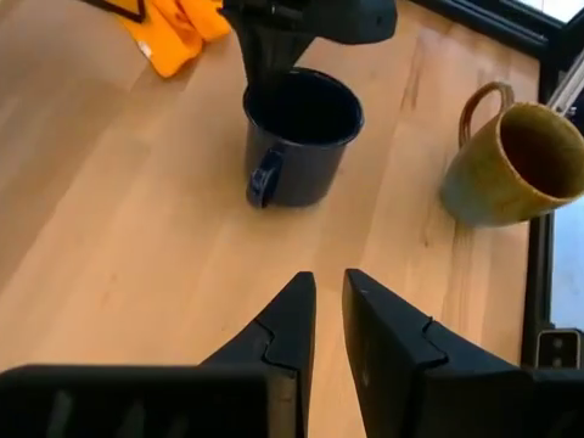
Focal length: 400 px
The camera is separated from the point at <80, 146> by 36.8cm.
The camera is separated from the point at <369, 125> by 46.2cm.
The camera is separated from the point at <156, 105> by 40.4cm.
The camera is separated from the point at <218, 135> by 40.9cm.
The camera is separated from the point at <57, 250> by 33.0cm.
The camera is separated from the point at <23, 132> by 36.0cm.
